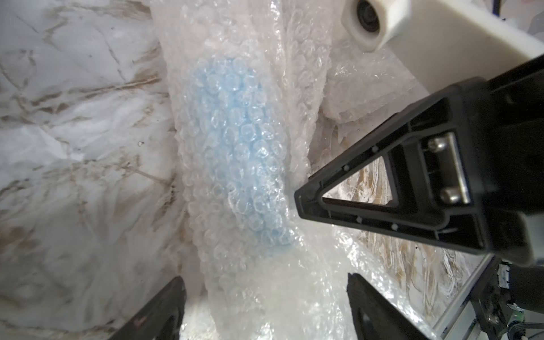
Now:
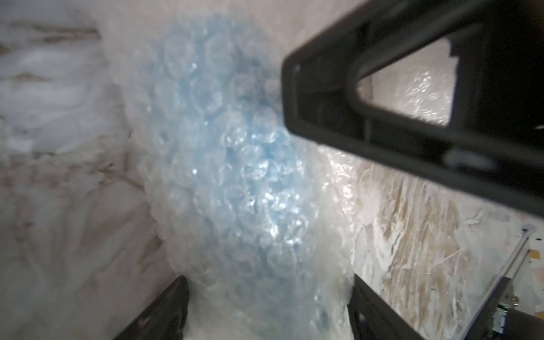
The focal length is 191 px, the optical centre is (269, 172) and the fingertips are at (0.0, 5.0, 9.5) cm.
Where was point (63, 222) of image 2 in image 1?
[103, 200]
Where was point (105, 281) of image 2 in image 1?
[131, 237]
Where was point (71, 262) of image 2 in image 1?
[110, 225]
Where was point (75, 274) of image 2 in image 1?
[112, 232]
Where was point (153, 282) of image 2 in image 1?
[162, 238]
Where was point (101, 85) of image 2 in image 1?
[119, 116]
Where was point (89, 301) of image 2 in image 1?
[122, 250]
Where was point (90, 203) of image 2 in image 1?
[118, 187]
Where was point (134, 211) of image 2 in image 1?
[145, 191]
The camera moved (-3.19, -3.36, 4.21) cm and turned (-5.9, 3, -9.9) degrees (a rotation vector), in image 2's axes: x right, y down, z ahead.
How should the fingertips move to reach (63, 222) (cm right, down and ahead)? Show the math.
Same point in image 1: (103, 200)
Lens distortion: small
With the camera's turn undone = (103, 200) rotated by (5.9, -3, 9.9) degrees = (84, 150)
Shift in y = 150 - 222 = -72 px
Pixels from centre = 150 - 172 = -22 px
Depth = (focal length * move down - pixels from centre * move ahead) / shift = (191 * (-3.36) - (-22) * 4.21) / (-72) = (-641.76 - (-92.62)) / (-72) = -549.14 / (-72) = 7.6 cm
Right of the camera = (x - centre x) * depth / focal length = (63 - 269) * 7.6 / 191 = -8.2 cm
Down from the camera = (y - centre y) * depth / focal length = (222 - 172) * 7.6 / 191 = 2.0 cm
Offset = (right, down, depth) - fingertips = (-8.2, 2.0, 7.6) - (0.0, 5.0, 9.5) = (-8.2, -3.0, -1.9) cm
Between the fingers? no
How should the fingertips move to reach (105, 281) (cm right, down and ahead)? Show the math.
Same point in image 1: (131, 237)
Lens distortion: small
With the camera's turn undone = (131, 237) rotated by (5.9, -3, 9.9) degrees = (111, 192)
Shift in y = 192 - 281 = -89 px
Pixels from centre = 192 - 172 = 20 px
Depth = (focal length * move down - pixels from centre * move ahead) / shift = (191 * (-3.36) - 20 * 4.21) / (-89) = (-641.76 - 84.2) / (-89) = -725.96 / (-89) = 8.2 cm
Right of the camera ~ -7.1 cm
Down from the camera ~ 4.4 cm
Offset = (right, down, depth) - fingertips = (-7.1, 4.4, 8.2) - (0.0, 5.0, 9.5) = (-7.1, -0.6, -1.3) cm
Between the fingers? no
